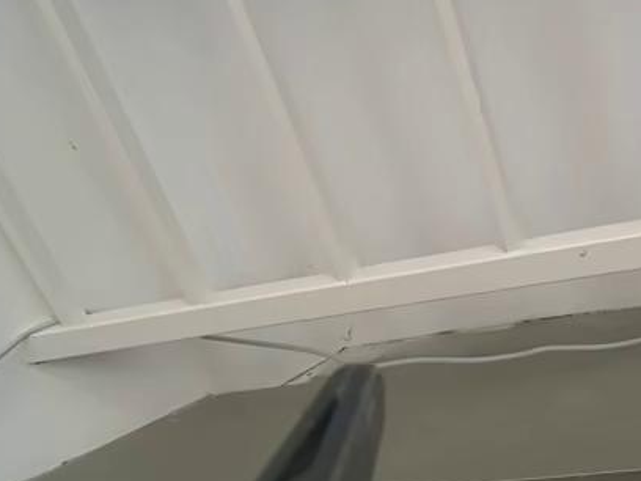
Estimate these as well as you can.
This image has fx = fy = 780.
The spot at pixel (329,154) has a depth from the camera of 1063 millimeters.
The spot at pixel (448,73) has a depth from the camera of 960 millimeters.
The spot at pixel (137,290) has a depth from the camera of 1088 millimeters.
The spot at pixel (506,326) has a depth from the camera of 1013 millimeters.
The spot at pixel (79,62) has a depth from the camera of 852 millimeters.
